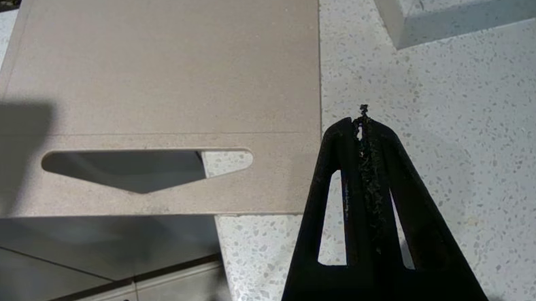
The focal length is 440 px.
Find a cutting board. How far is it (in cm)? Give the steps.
Location: (162, 56)
Opposite edges: (4, 60), (318, 60)
Apparent size = 318 - 4 = 314 px
Actual size ~ 25.1 cm
Depth = focal length * actual size / apparent size = 440 * 25.1 / 314 = 35.2 cm
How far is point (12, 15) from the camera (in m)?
0.375
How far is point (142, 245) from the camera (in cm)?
85.0
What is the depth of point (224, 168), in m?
0.318
